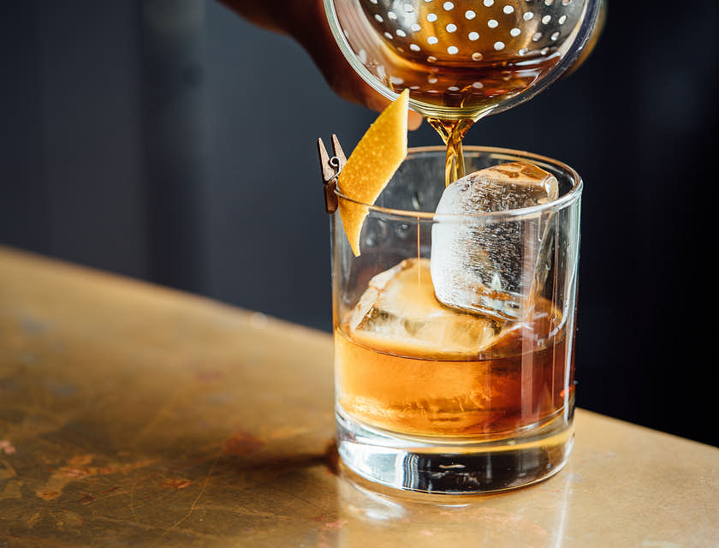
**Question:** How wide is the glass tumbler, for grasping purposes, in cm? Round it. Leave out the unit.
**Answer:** 8

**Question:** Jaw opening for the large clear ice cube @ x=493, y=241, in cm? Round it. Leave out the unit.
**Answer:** 4

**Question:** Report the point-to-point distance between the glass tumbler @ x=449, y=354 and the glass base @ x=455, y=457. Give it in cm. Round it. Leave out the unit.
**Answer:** 3

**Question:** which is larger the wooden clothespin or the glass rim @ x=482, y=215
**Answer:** glass rim

